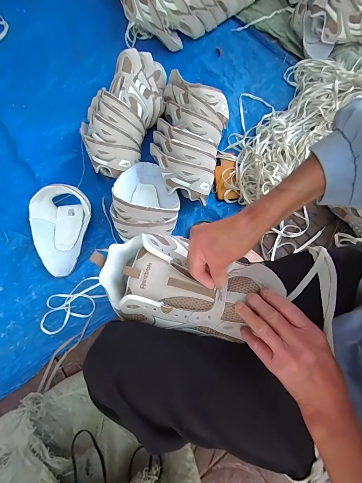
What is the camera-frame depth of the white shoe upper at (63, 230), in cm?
70.2
